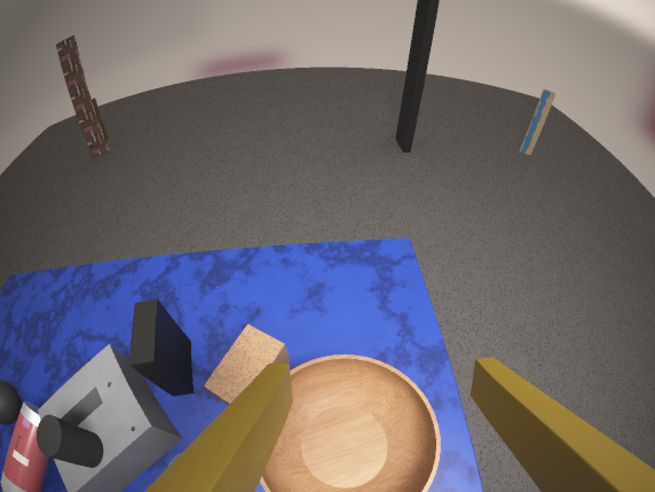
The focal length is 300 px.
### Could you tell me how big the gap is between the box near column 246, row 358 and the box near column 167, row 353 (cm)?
3.1 cm

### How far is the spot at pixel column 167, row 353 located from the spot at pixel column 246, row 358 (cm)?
8.3 cm

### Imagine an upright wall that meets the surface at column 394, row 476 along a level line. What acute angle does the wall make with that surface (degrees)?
58°

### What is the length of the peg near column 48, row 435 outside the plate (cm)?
6.1 cm

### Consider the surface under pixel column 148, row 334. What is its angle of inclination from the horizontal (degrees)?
2°

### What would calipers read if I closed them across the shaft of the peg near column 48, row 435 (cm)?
3.7 cm

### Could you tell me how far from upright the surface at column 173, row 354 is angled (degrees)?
0°

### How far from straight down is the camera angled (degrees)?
43°

